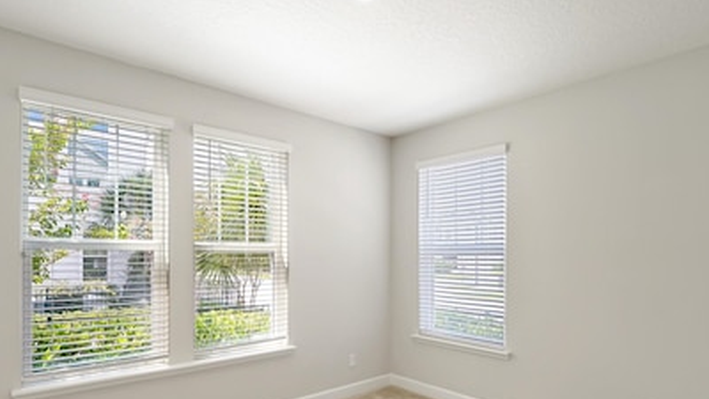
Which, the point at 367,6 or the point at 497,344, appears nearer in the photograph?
the point at 367,6

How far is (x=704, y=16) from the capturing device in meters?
2.65

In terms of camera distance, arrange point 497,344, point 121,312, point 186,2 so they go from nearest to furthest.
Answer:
point 186,2 → point 121,312 → point 497,344

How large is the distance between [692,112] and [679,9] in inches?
28.4

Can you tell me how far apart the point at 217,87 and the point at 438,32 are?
1.62 metres

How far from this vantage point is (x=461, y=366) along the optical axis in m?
3.93

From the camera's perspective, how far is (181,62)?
2927mm

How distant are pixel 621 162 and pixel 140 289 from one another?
328 cm

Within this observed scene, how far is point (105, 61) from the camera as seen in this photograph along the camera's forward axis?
279cm

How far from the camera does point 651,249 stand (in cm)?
306

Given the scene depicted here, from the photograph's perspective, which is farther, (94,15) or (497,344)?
(497,344)

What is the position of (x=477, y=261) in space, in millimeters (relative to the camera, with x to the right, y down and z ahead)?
(1018, 546, 3959)

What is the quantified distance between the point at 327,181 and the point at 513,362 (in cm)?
214

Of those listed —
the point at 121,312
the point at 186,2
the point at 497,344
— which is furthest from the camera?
the point at 497,344

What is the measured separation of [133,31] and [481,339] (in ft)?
11.1

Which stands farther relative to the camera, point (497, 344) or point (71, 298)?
point (497, 344)

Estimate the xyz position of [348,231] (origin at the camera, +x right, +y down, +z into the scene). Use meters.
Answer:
(-0.08, 0.31, 4.24)

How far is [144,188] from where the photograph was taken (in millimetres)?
2912

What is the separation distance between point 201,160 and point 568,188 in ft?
8.71

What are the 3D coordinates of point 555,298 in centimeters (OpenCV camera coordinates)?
(145, 75, 346)

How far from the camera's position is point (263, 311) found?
3562mm

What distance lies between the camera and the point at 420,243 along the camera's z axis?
439 cm

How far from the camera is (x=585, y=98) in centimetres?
345
